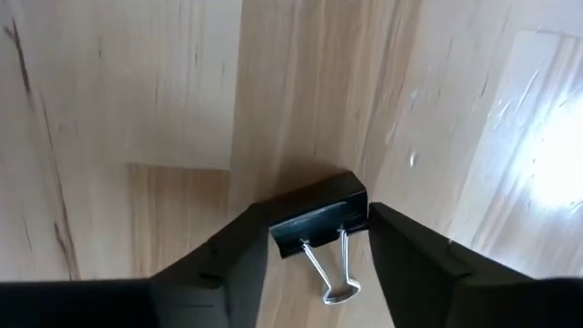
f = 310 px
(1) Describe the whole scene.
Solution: Two dark gripper fingers reach in from the bottom of the view, with a black binder clip with silver wire handles between them. Below is a light wooden surface made of joined strips, with a bright patch of glare on the right side.
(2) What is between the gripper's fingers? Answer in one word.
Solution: Clip
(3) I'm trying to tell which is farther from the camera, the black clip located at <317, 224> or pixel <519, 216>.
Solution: pixel <519, 216>
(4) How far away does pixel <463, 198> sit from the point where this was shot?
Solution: 12.0 centimeters
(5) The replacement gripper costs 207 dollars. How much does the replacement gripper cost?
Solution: The replacement gripper costs 207 dollars.
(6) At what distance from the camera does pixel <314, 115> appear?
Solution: 9.9 centimeters
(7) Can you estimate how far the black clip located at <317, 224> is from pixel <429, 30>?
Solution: 6.9 centimeters
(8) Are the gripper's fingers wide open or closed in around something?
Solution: Closed in around something
